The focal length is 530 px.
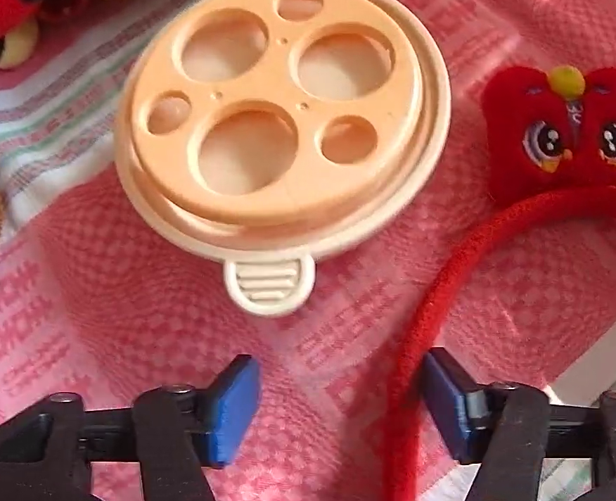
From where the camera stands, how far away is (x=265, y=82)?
151 millimetres

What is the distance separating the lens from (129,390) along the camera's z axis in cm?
17.6

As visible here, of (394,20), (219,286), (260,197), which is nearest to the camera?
(260,197)

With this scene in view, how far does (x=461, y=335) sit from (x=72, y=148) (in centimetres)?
17.5

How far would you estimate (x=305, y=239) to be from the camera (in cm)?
14.1

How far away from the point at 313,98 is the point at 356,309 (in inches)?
2.77

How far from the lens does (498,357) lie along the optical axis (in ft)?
0.535

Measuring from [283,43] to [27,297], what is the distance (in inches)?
5.53

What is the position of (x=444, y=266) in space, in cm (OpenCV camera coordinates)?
(4.5, 0.5, 16.8)

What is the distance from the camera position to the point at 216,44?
163mm

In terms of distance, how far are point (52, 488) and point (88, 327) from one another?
0.421 feet

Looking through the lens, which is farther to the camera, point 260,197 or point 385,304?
point 385,304

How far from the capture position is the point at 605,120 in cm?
14.9

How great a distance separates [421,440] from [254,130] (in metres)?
0.109

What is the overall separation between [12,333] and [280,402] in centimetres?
11.4

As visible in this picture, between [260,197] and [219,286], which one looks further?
[219,286]

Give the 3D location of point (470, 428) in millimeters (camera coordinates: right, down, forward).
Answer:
(33, 37, 101)

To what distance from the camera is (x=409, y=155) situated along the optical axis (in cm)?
14.5

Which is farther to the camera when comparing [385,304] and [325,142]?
[385,304]

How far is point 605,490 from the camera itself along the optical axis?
0.192ft

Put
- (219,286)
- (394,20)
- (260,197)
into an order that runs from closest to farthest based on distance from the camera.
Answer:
1. (260,197)
2. (394,20)
3. (219,286)

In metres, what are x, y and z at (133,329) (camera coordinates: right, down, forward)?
(-0.063, 0.028, 0.181)

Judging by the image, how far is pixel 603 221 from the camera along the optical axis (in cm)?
16.8
